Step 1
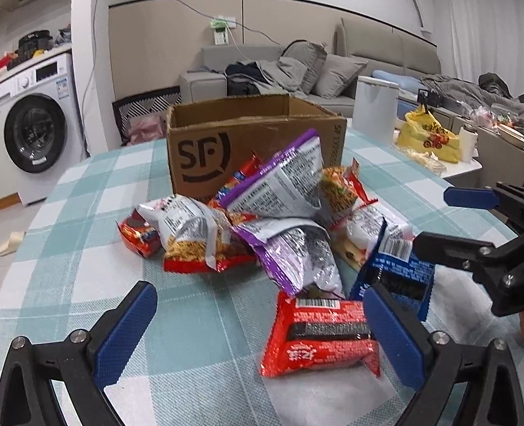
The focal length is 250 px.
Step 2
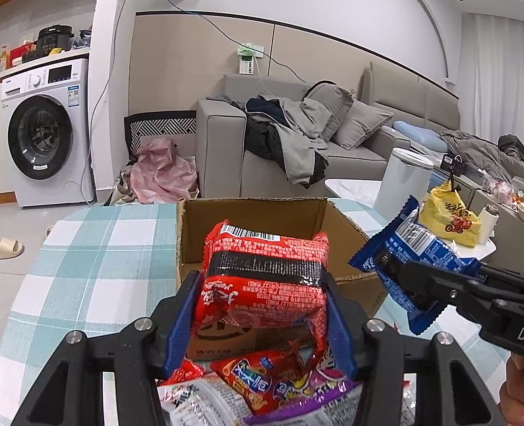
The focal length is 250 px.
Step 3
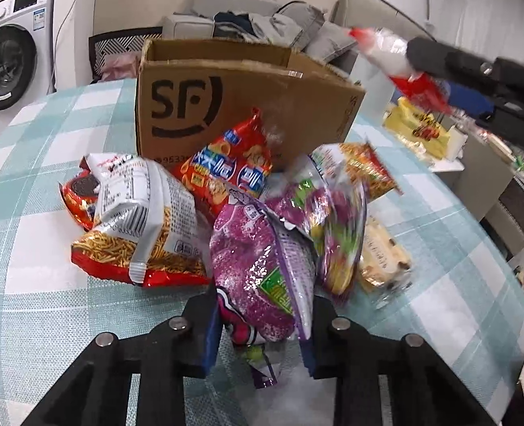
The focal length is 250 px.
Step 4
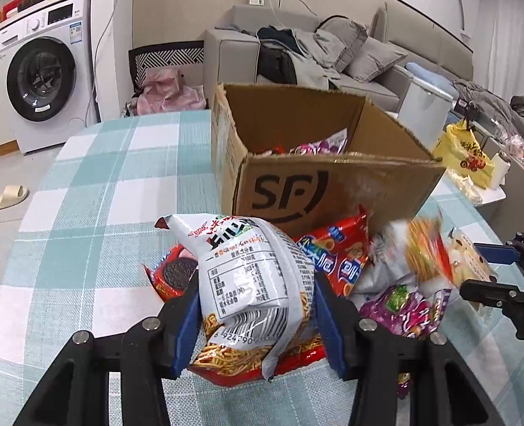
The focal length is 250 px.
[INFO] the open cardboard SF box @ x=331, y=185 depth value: 206mm
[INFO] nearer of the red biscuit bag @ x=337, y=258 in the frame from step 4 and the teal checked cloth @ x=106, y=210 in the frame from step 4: The red biscuit bag
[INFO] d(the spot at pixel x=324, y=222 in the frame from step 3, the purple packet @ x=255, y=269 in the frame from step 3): 53mm
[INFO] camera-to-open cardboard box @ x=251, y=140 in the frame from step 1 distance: 299mm
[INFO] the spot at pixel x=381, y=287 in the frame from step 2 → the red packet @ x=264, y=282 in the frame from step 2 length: 219mm
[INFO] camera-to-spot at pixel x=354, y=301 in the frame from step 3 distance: 193mm
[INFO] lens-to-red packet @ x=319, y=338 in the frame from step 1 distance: 144mm
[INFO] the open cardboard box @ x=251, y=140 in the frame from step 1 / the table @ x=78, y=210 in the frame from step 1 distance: 331mm
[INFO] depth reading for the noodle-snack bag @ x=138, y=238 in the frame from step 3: 132mm
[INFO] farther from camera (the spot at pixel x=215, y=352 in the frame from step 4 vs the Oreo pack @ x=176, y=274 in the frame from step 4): The Oreo pack @ x=176, y=274 in the frame from step 4
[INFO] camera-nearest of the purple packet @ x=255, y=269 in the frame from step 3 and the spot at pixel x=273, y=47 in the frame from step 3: The purple packet @ x=255, y=269 in the frame from step 3
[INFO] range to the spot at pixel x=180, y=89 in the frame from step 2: 1998mm
